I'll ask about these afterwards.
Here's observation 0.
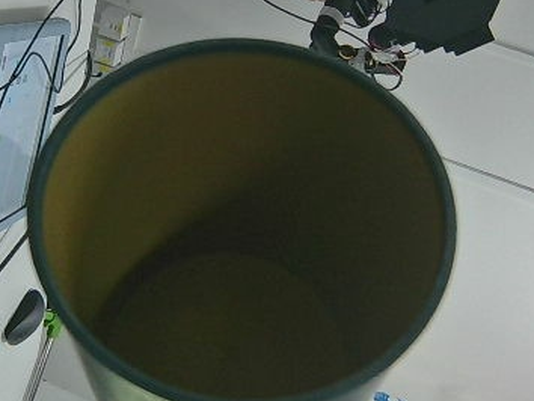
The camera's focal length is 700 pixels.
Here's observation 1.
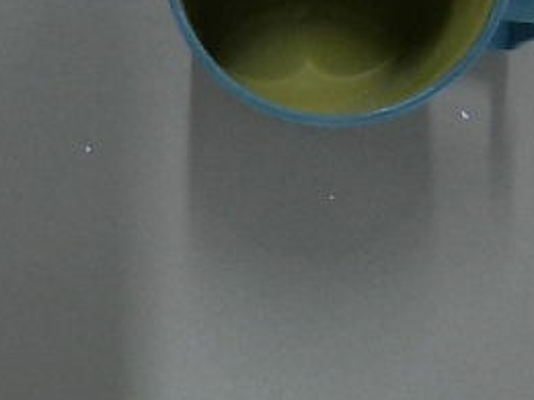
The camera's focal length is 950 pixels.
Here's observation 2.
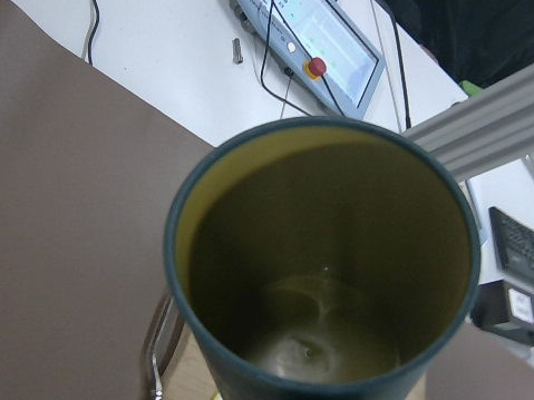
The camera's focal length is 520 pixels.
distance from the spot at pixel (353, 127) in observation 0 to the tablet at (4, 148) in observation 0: 80.1 centimeters
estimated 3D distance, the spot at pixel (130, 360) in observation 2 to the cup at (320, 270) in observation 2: 27.5 centimeters
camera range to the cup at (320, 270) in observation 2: 18.6 centimeters
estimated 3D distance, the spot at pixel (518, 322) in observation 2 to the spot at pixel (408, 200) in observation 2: 93.0 centimeters
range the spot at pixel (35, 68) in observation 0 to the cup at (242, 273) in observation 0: 75.9 centimeters
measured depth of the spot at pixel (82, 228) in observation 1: 32.4 centimeters
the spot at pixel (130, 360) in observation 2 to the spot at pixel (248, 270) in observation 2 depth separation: 23.2 centimeters
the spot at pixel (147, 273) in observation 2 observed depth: 44.4 centimeters
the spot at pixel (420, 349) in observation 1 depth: 33.0 centimeters
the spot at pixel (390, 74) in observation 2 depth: 104.9 centimeters
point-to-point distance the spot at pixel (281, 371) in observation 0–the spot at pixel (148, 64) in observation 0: 8.4 centimeters
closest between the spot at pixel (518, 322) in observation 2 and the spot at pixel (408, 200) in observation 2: the spot at pixel (408, 200) in observation 2
